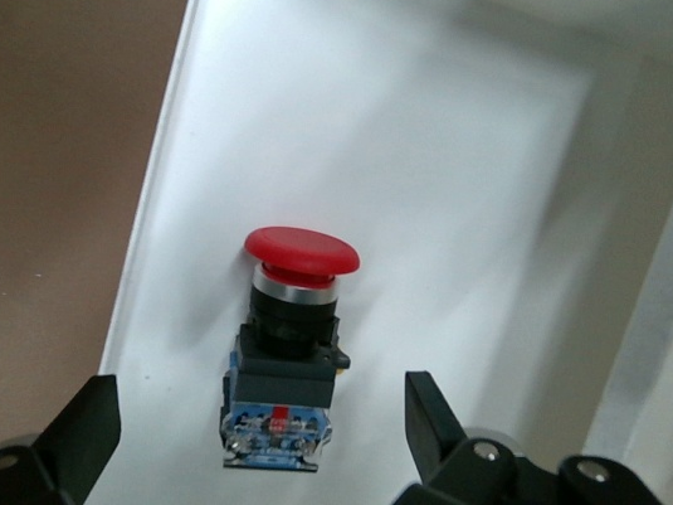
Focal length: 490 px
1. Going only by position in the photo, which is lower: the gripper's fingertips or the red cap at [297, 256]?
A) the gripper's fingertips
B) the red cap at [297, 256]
A) the gripper's fingertips
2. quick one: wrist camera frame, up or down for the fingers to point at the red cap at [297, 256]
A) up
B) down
A) up
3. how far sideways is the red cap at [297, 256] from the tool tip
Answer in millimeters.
Right 12 mm
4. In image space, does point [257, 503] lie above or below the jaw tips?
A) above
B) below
B) below
